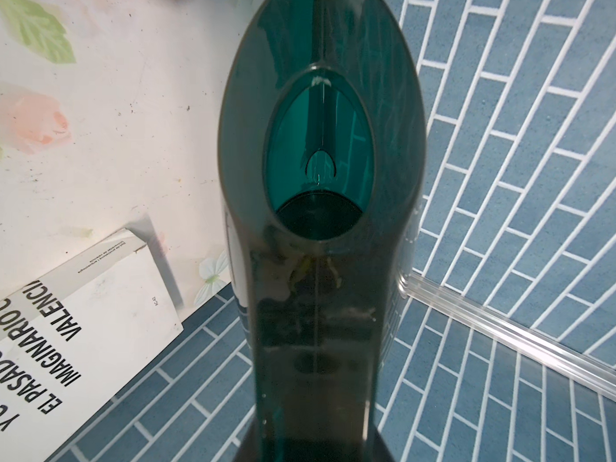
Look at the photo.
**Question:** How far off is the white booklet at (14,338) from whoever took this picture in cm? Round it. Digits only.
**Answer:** 24

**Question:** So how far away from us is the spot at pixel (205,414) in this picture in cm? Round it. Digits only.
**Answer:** 42

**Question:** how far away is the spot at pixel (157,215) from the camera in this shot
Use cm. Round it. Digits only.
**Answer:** 36

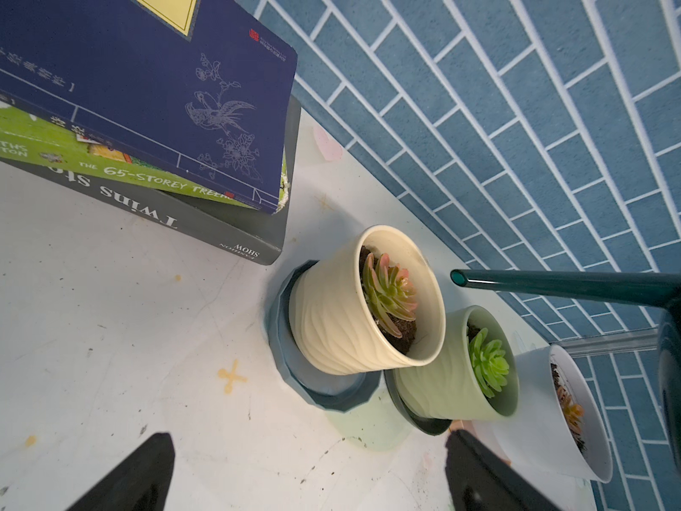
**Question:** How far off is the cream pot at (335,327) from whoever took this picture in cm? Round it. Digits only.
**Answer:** 21

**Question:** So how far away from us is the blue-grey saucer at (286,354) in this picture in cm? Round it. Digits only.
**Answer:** 24

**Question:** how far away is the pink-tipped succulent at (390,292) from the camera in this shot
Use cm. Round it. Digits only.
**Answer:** 22

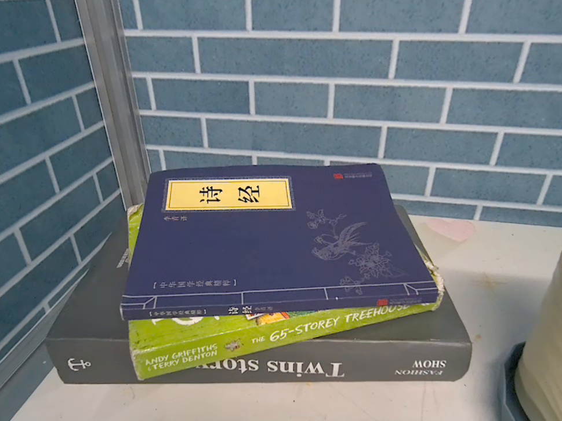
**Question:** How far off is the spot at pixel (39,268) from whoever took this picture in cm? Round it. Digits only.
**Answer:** 39

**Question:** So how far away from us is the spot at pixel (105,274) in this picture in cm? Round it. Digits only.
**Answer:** 30

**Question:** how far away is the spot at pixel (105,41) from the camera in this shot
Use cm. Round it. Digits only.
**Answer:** 45

